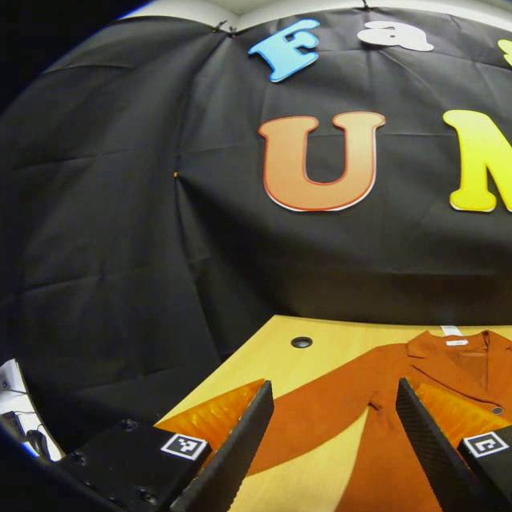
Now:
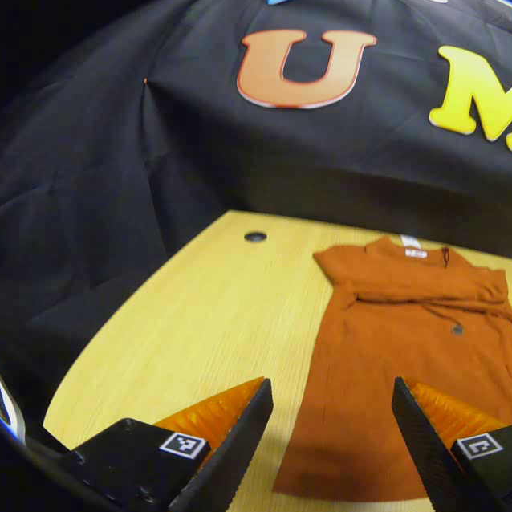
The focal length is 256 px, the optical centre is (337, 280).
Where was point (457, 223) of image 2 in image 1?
[494, 304]
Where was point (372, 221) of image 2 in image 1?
[411, 318]
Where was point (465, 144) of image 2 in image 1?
[490, 222]
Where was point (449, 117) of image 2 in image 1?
[470, 197]
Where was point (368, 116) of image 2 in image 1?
[393, 212]
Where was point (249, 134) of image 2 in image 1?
[285, 241]
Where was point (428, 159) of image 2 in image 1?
[455, 248]
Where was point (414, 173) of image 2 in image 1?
[445, 265]
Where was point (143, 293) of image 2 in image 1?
[199, 395]
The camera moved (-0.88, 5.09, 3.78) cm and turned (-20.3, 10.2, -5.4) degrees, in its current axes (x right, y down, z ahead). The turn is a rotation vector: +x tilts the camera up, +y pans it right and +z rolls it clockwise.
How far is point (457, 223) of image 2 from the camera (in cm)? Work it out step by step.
In image 1: (494, 304)
Lens distortion: too large to triangulate
Depth by eye ≈ 60.9 cm
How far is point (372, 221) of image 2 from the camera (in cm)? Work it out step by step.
In image 1: (411, 318)
Lens distortion: too large to triangulate
Depth by eye ≈ 64.1 cm
